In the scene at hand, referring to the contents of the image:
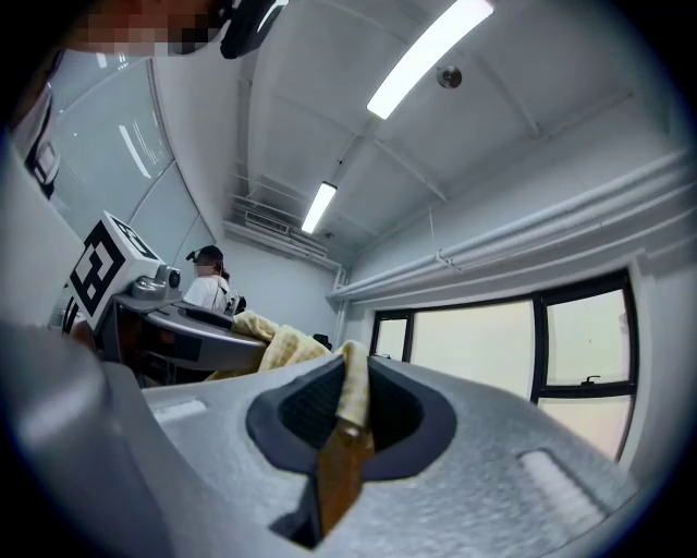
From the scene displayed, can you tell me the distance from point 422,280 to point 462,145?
1863mm

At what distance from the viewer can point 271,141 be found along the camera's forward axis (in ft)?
6.753

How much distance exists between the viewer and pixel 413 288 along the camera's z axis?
240.8cm

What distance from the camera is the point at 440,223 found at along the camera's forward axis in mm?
2144

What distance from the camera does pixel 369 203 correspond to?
113.00 inches

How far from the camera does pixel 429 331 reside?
228.0cm

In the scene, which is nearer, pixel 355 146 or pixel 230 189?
pixel 355 146

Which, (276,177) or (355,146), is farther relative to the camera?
(276,177)

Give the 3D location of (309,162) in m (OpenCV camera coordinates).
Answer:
(-0.673, -1.853, 2.378)

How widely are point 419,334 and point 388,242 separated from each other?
1.838 meters

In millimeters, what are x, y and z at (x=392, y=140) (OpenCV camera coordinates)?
(542, -1743, 1744)

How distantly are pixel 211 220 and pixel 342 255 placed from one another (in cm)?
320.3

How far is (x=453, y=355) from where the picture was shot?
1.807 metres

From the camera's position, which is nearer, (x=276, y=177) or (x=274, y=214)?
(x=276, y=177)

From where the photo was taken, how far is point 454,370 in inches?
67.60

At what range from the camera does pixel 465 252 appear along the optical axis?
1256 millimetres

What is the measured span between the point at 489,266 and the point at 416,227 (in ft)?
4.709

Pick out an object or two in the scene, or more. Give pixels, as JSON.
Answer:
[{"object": "garment", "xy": [351, 393]}]
